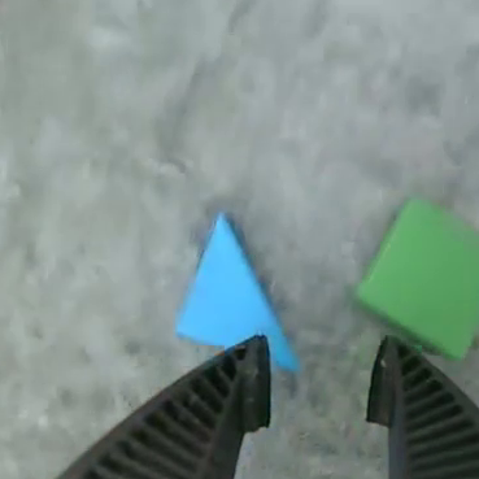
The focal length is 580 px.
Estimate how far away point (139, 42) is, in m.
0.167
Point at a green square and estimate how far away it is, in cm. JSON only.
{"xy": [432, 278], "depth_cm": 16.7}
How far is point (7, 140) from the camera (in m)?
0.157
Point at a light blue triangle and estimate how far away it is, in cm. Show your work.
Location: (222, 301)
Endpoints: (176, 330), (262, 289)
Apparent span = √((262 - 176)² + (330 - 289)²) = 95 px
Real span ≈ 2.5 cm
Depth = focal length × real span / apparent span = 580 × 2.5 / 95 = 15.3 cm
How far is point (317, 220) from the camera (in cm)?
17.2
